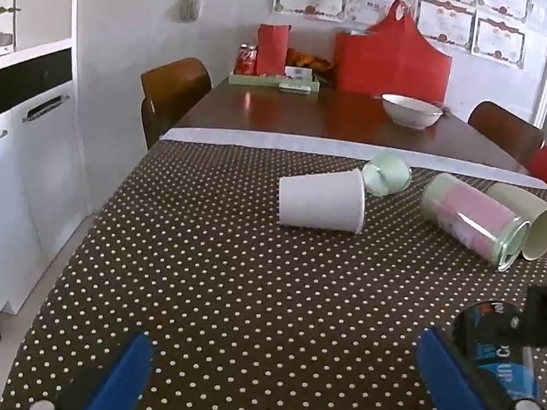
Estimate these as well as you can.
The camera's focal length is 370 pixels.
the matte white cup at (330,200) camera depth = 37.8 centimetres.
the matte white cup at (330,200) end-to-end length = 8.9 centimetres.
required jaw opening for the matte white cup at (330,200) = 5.9 centimetres.
